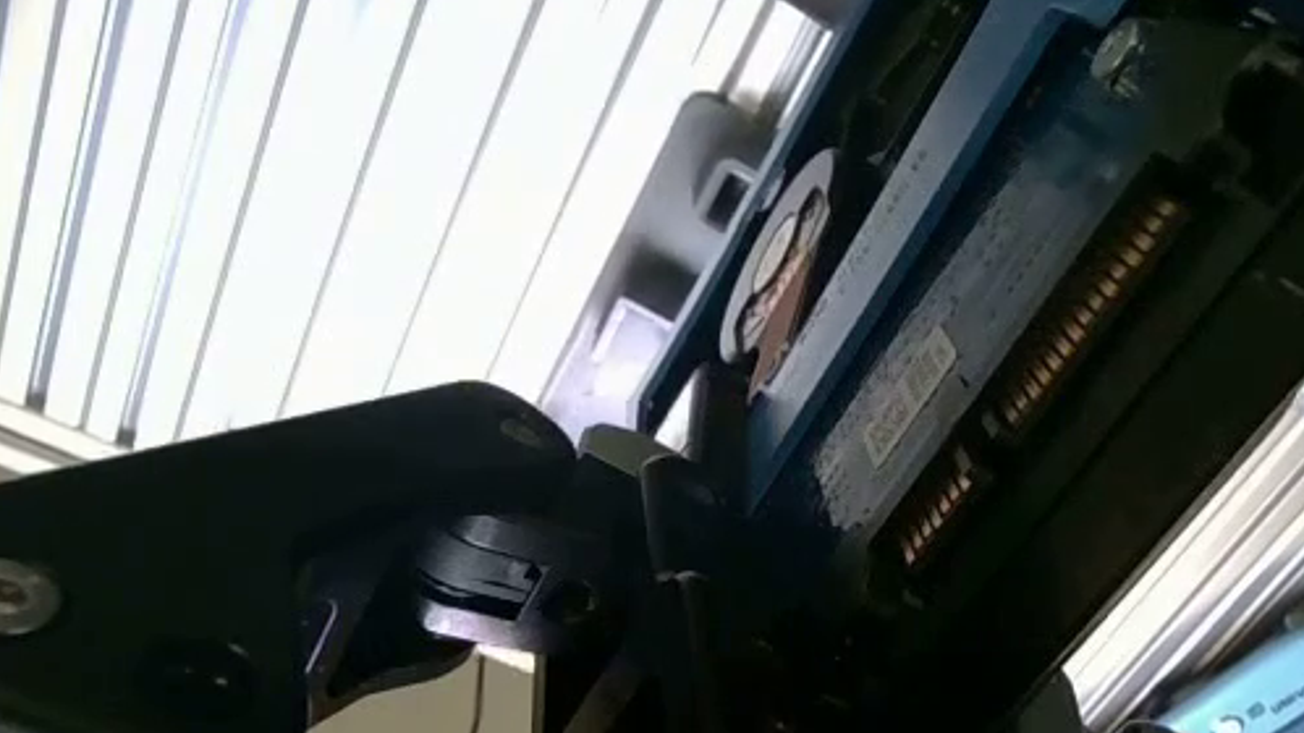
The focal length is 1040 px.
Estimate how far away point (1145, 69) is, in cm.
9.4
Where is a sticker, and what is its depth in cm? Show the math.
Pixel: (933, 357)
Edges: (868, 452), (947, 338)
Span in pixels = sqrt((947 - 868)^2 + (452 - 338)^2) = 139 px
Physical span: about 1.5 cm
Distance = focal length * physical span / span in pixels = 1040 * 1.5 / 139 = 11.2 cm
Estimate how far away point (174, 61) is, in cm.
40.4
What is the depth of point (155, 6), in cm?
39.4
